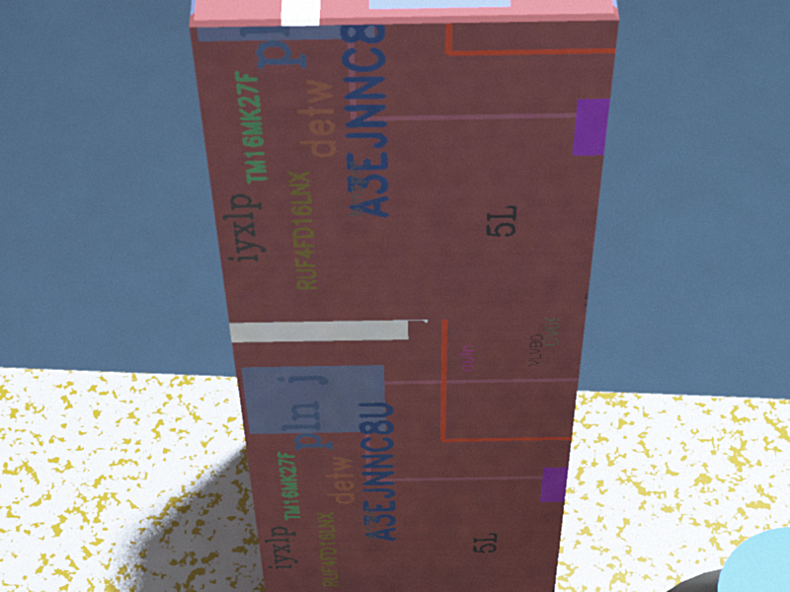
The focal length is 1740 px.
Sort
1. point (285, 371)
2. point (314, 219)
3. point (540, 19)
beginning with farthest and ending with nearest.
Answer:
point (285, 371) > point (314, 219) > point (540, 19)

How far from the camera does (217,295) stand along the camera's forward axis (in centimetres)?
175.0

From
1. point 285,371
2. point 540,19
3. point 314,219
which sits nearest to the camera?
point 540,19

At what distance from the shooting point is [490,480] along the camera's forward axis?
1.245 feet

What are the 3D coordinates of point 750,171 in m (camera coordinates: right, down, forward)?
(0.379, -0.133, 1.853)

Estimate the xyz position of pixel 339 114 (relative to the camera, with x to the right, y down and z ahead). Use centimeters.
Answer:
(-0.9, -3.1, 29.5)

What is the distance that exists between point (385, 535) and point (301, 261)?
0.10 m

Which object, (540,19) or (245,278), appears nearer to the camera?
(540,19)

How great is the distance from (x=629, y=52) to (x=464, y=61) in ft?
5.66

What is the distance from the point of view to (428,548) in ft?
1.31

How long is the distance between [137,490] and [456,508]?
4.50 inches

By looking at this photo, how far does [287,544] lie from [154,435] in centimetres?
9.2

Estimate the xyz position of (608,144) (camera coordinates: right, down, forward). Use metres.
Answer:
(0.231, -0.164, 1.881)

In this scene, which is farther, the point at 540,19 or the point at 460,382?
the point at 460,382

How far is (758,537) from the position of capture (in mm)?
311

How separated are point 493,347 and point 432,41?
81 millimetres

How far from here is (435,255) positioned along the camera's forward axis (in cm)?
32.3

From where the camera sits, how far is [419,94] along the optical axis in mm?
291

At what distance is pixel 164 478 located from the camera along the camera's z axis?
46.9cm

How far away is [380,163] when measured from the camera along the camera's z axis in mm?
304

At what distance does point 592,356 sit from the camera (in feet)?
5.56

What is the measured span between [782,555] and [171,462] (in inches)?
8.22
